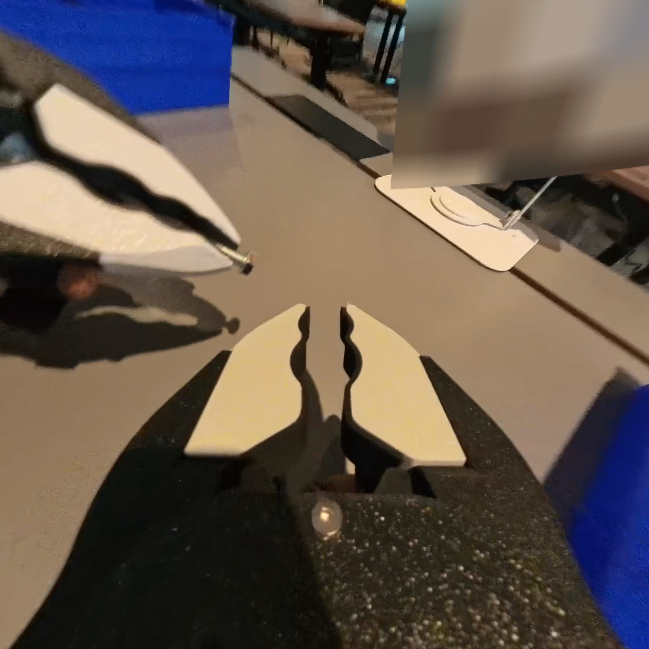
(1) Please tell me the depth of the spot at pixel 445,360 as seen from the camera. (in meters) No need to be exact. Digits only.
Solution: 0.24
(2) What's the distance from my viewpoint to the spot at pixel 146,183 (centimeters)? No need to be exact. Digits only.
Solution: 13
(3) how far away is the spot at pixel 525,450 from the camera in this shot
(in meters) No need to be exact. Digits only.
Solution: 0.21
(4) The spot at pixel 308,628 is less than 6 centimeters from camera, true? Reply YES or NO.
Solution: YES
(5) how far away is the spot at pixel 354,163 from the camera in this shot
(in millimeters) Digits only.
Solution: 443
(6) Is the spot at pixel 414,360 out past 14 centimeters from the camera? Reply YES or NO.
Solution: NO
